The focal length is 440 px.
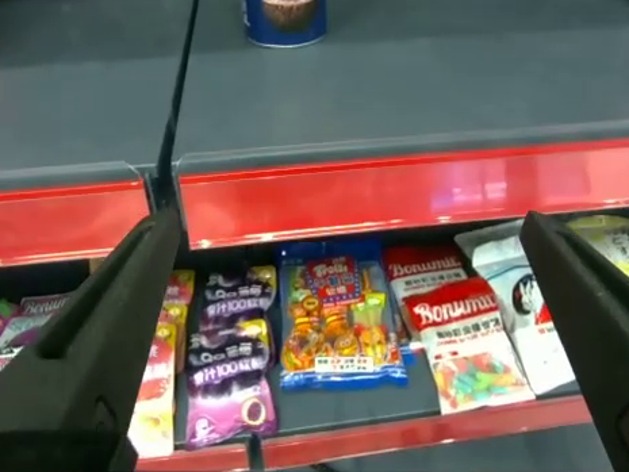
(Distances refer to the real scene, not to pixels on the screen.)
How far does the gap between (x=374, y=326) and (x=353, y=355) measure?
0.052 m

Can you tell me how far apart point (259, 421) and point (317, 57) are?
416 millimetres

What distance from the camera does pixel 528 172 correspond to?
249 millimetres

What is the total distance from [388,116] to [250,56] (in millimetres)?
129

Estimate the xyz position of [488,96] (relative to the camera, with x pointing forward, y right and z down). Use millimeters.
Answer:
(277, 110, -87)

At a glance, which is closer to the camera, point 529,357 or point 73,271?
point 529,357

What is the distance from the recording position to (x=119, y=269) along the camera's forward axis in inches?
3.84

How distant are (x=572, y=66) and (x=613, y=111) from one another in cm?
6.2

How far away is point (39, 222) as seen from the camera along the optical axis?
240mm

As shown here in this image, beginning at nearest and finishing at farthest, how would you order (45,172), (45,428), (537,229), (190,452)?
1. (45,428)
2. (537,229)
3. (45,172)
4. (190,452)

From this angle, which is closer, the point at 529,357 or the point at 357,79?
the point at 357,79

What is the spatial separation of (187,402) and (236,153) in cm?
42.2

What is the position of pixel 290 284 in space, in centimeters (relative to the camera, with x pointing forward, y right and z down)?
(63.7, -3.4, 7.1)

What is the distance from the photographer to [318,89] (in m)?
0.288

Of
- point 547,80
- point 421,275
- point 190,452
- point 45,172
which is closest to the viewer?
point 45,172

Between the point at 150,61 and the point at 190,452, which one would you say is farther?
the point at 190,452

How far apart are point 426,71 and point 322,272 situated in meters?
0.387

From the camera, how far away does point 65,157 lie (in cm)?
24.3

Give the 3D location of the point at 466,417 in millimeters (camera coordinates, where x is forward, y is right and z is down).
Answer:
(546, 191, 228)

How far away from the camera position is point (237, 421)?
0.529 m

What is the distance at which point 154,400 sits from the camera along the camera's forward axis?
54.5cm

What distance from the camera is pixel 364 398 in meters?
0.553

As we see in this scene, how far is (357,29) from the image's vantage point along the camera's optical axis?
1.184 feet
